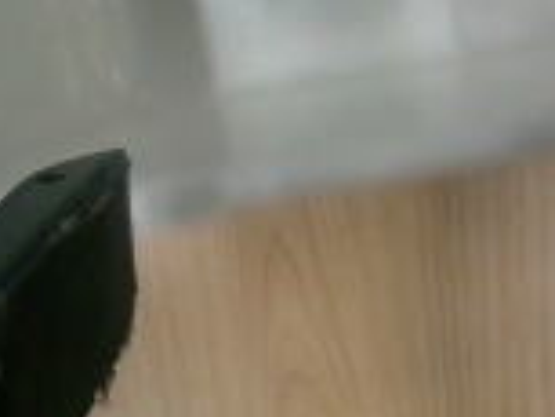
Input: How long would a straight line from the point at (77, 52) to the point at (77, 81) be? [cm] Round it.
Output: 1 cm
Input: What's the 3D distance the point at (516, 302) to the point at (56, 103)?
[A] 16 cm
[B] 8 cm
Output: A
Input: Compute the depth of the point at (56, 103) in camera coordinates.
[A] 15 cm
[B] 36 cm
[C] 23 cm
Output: C
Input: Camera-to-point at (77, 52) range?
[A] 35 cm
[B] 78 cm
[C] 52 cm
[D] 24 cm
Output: D
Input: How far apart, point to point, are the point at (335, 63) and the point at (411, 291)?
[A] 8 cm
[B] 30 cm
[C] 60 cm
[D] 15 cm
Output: A
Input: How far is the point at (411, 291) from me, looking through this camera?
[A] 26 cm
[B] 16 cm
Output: A
